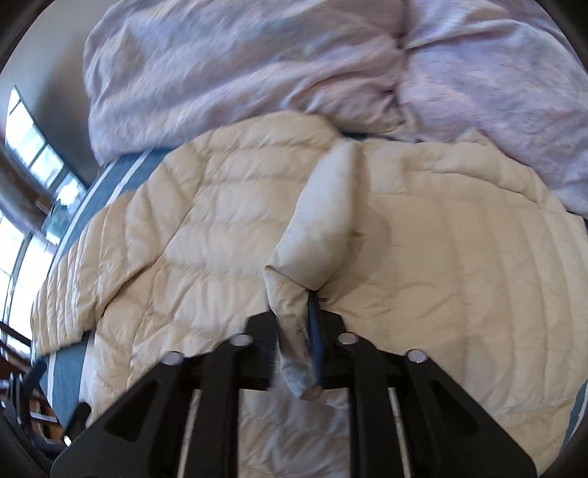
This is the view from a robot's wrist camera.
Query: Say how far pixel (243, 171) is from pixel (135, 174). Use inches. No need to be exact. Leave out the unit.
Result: 10
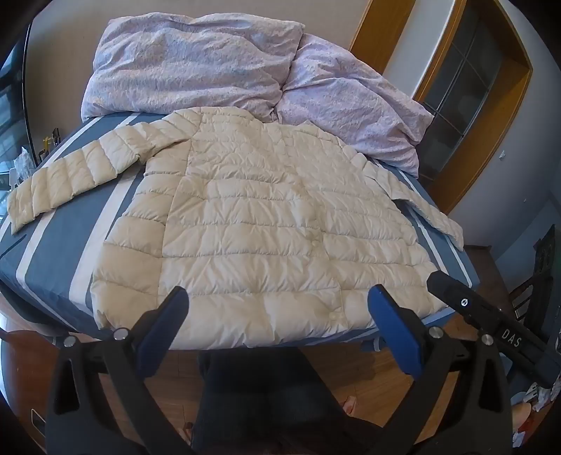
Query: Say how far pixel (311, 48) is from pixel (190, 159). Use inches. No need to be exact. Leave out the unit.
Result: 20
